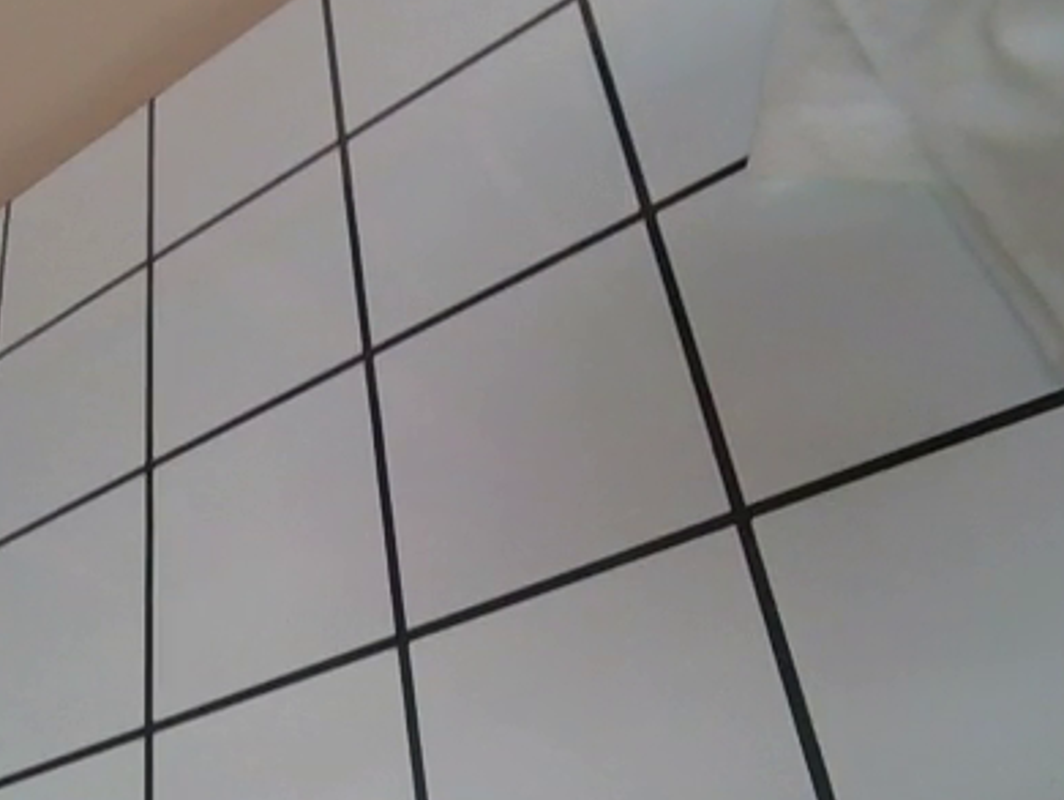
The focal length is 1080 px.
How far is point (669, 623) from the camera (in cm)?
26.2
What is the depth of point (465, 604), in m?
0.297
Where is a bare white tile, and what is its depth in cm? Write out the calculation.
Pixel: (544, 454)
Edge pixels: (391, 472), (683, 371)
Apparent size = √((683 - 391)² + (472 - 371)²) = 309 px
Real size ≈ 9.2 cm
Depth = focal length × real size / apparent size = 1080 × 9.2 / 309 = 32.2 cm
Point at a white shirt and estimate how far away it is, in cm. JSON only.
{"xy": [1008, 45], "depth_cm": 23.6}
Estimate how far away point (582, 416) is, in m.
0.298
